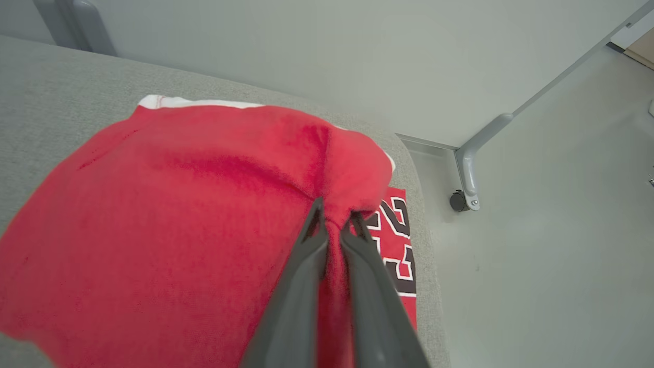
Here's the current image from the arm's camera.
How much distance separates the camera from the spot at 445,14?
0.465m
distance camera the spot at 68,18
0.447m
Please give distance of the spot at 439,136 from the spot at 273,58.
0.520m
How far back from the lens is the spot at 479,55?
0.537m
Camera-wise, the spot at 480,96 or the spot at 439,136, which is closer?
the spot at 480,96
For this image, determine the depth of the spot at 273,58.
0.541m
